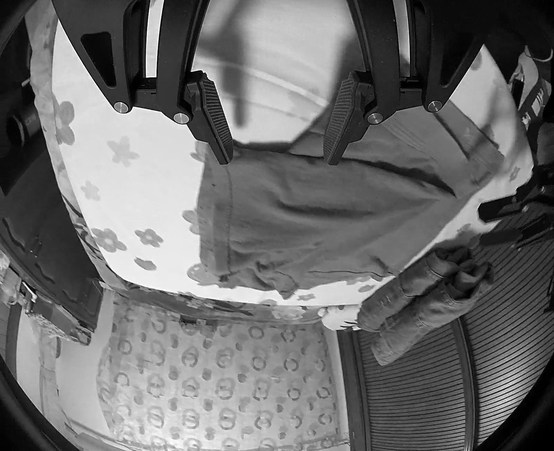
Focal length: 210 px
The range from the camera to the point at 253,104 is 129 millimetres.
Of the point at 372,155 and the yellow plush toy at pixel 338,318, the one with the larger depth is the yellow plush toy at pixel 338,318.
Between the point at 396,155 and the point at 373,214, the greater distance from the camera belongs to the point at 373,214.
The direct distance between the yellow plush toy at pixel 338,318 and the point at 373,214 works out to 1082 millimetres.
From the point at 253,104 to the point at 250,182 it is 60 millimetres.
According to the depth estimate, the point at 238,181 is 166 millimetres from the camera.
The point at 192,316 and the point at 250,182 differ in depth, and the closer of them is the point at 250,182.
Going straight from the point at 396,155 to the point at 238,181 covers 133 millimetres.
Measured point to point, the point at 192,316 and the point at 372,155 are 1473 millimetres apart.
